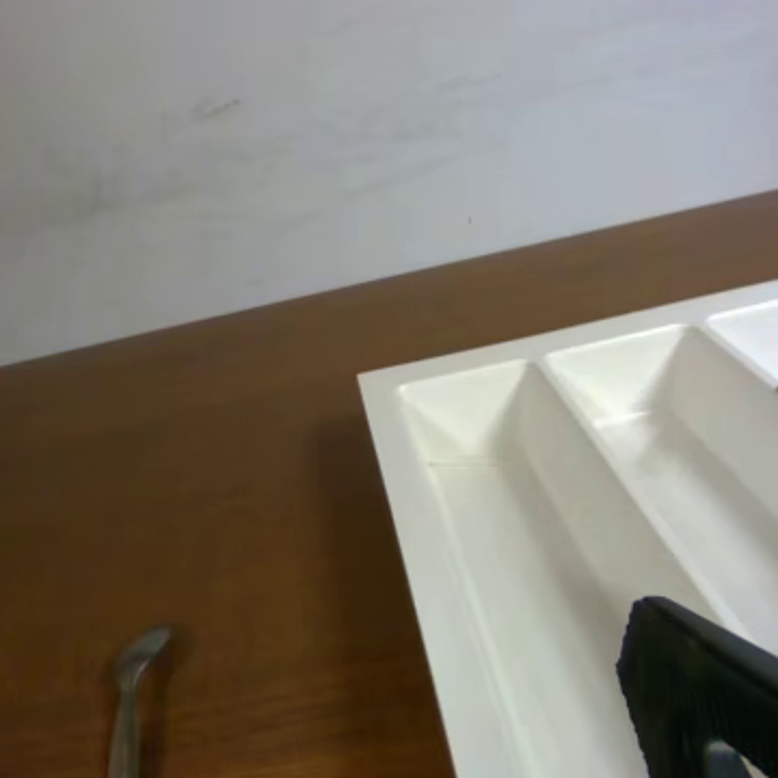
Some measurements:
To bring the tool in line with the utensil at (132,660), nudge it left.
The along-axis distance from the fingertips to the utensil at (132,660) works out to sixteen centimetres.
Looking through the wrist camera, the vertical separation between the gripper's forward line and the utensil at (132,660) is seventeen centimetres down.
